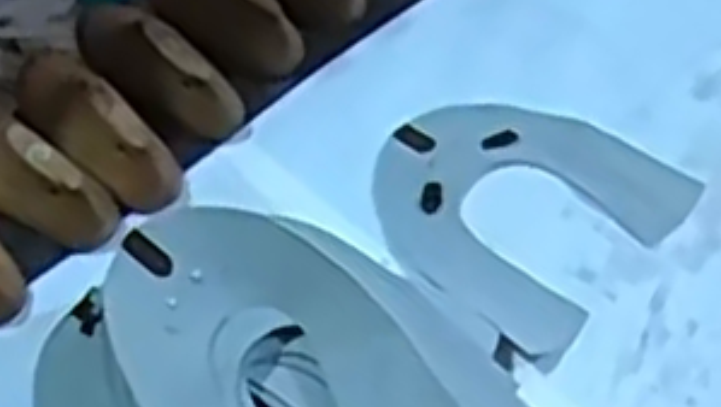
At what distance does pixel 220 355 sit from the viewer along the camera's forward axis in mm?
684

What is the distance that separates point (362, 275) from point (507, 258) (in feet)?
0.348

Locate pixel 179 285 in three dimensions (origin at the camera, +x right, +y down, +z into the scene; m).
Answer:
(-0.086, 0.039, 0.686)

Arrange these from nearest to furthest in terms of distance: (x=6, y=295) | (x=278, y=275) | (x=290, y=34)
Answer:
(x=278, y=275) → (x=6, y=295) → (x=290, y=34)

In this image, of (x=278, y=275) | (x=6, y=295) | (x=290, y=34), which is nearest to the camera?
(x=278, y=275)

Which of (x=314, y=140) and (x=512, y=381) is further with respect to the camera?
(x=314, y=140)

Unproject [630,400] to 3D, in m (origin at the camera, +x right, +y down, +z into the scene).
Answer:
(0.136, 0.100, 0.715)

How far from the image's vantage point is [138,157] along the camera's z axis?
2.598ft

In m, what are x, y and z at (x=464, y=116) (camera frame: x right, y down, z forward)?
(0.061, -0.051, 0.832)

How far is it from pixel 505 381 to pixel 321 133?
0.211m

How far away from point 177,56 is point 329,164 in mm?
106

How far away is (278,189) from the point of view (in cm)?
81.4

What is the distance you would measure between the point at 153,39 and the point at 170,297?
0.197 m

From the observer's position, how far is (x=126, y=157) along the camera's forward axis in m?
0.793

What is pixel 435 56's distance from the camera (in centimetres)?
85.9

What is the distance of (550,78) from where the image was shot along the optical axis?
837 millimetres

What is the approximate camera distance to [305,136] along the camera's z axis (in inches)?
33.19

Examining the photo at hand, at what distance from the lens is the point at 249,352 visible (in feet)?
2.293

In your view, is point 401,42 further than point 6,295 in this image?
Yes

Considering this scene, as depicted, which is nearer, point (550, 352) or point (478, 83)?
point (550, 352)

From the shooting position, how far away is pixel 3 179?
31.57 inches

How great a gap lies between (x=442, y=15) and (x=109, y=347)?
1.070 ft

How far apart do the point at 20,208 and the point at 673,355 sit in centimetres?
36.4
